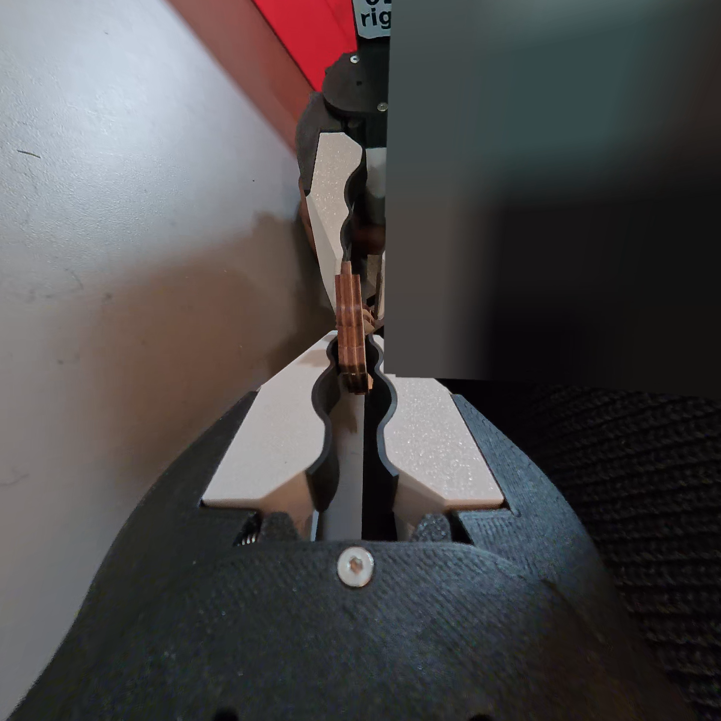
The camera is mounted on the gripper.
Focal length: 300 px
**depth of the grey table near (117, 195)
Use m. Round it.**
0.11

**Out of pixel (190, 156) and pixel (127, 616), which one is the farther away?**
pixel (190, 156)

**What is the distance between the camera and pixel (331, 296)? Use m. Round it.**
0.15

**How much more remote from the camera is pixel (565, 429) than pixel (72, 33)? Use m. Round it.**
0.06

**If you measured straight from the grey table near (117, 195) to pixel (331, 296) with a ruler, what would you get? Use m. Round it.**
0.09

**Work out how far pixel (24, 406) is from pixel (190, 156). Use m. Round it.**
0.13

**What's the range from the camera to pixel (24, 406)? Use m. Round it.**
0.08

